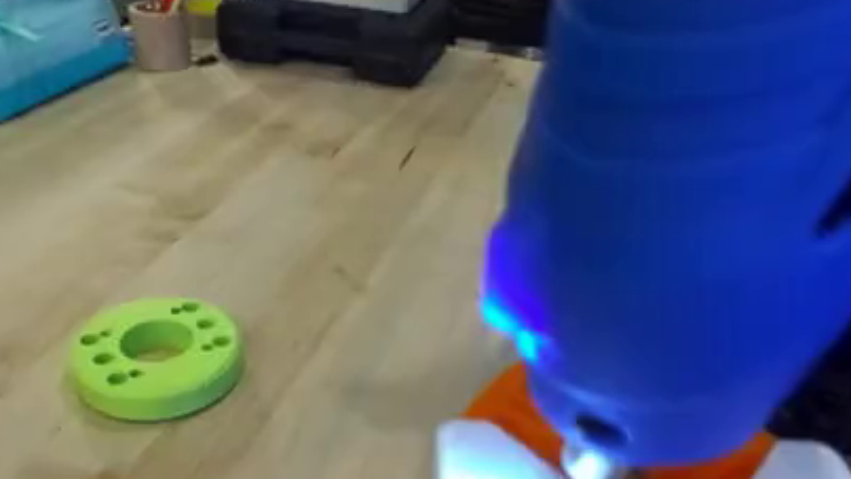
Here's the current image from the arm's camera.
What's the depth to the teal pouch? Reply in plain English.
The distance from the camera to the teal pouch is 67.1 centimetres.
I need the width of the pen cup. Reply in plain English.
The real-world width of the pen cup is close to 5.3 centimetres.
Camera-to-pen cup range? Reply in plain English.
Along the camera's viewing axis, the pen cup is 79.2 centimetres out.
